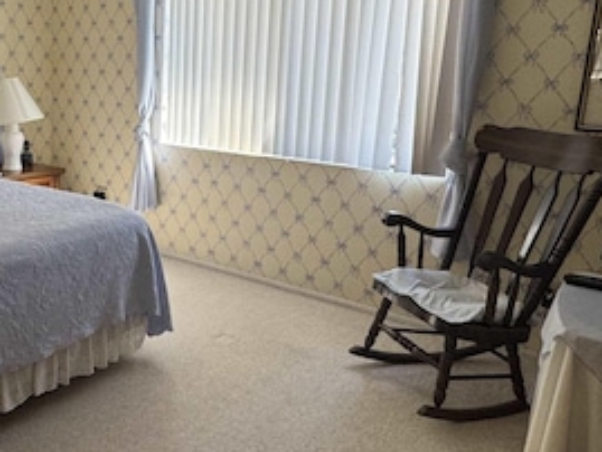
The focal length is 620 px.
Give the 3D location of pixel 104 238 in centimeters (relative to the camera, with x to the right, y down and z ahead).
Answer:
(-80, 5, 240)

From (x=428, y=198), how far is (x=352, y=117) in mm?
585

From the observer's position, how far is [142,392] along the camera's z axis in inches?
101

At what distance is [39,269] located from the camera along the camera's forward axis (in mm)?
2112

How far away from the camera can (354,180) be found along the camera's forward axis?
3641 millimetres

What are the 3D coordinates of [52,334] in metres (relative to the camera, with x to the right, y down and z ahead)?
(-0.94, 0.42, 2.22)

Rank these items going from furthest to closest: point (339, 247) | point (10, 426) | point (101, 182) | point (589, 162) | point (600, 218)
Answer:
point (101, 182), point (339, 247), point (600, 218), point (589, 162), point (10, 426)

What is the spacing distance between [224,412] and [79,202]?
1090mm

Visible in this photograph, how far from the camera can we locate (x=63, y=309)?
225 cm

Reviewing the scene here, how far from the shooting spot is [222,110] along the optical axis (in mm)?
3971

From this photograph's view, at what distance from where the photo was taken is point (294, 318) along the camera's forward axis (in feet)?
11.5

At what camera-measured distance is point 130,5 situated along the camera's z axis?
4.09 meters

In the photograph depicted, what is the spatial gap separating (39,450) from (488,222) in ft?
6.94

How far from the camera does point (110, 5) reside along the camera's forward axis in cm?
416

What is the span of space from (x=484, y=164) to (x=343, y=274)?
997mm

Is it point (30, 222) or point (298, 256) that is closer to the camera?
point (30, 222)

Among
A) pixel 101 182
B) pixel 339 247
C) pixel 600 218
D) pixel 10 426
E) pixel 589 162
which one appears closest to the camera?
pixel 10 426

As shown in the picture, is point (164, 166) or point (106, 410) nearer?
point (106, 410)

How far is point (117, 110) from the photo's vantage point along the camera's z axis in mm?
4342

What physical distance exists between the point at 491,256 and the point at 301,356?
104cm

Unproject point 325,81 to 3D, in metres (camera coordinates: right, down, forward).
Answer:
(0.11, -0.84, 3.63)

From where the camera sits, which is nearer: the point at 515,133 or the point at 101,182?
the point at 515,133

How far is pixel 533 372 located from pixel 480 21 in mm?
1620
